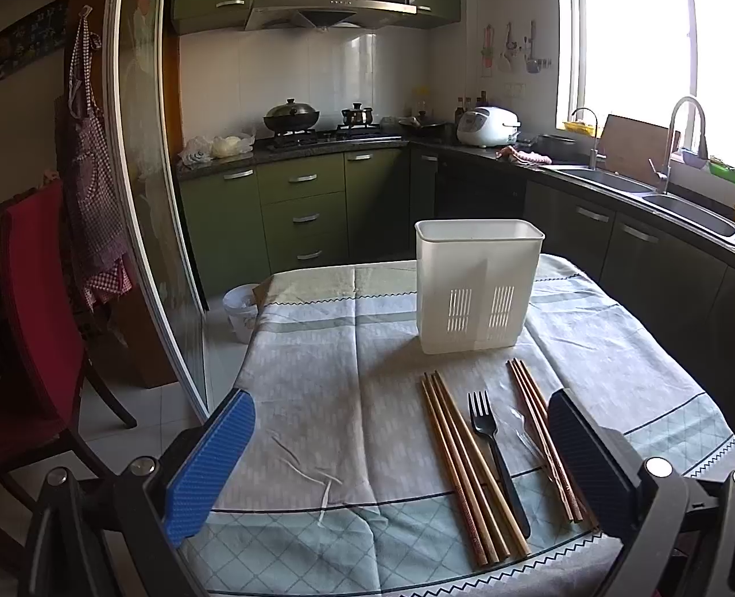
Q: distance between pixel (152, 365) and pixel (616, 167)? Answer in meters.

Roughly 2.22 metres.

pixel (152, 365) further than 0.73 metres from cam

Yes.

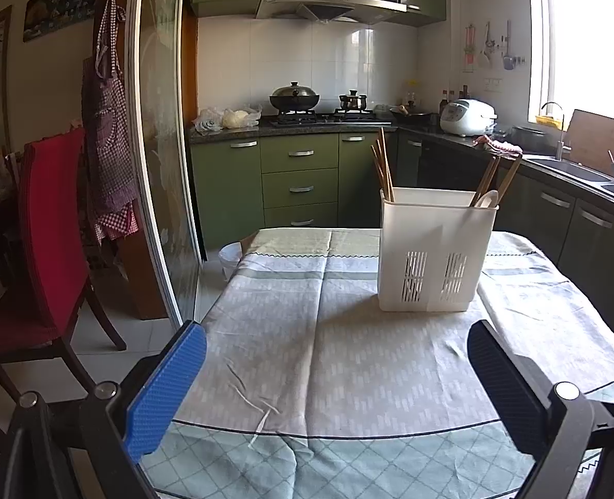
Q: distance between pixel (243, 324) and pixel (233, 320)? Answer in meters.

Roughly 0.02 metres.

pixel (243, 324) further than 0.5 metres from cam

No.

